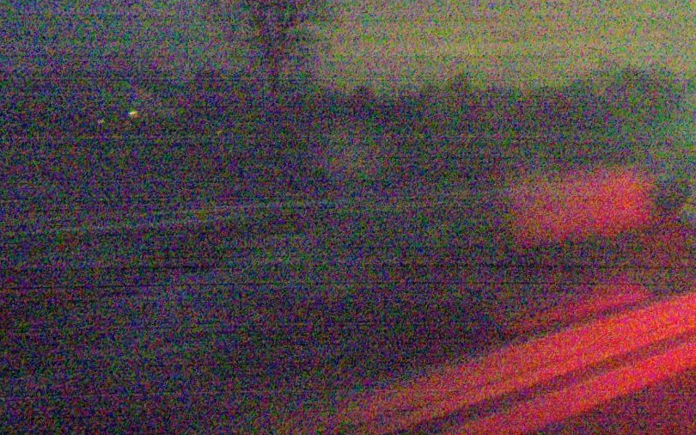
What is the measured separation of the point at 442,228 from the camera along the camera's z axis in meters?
9.24

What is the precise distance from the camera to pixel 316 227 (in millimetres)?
9155

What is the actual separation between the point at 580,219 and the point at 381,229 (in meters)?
2.38

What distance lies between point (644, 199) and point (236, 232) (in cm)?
461

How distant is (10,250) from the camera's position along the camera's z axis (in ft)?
27.0

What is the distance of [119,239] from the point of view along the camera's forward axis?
874 centimetres

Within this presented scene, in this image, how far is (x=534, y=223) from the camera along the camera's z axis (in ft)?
31.3

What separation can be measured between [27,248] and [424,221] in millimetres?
3986

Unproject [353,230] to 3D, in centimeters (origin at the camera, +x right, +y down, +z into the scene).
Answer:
(8, 12, 901)

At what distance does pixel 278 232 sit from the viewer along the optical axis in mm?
8984

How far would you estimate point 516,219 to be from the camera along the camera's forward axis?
9309mm

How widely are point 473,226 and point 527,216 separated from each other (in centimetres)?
75

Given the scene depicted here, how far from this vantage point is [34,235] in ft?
32.3

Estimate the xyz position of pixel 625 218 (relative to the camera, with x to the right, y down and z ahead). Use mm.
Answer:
(3142, 22, 9461)

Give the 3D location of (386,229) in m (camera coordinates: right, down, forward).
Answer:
(0.43, 0.12, 9.08)

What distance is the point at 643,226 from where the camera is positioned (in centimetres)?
928

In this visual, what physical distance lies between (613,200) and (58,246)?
6.41m
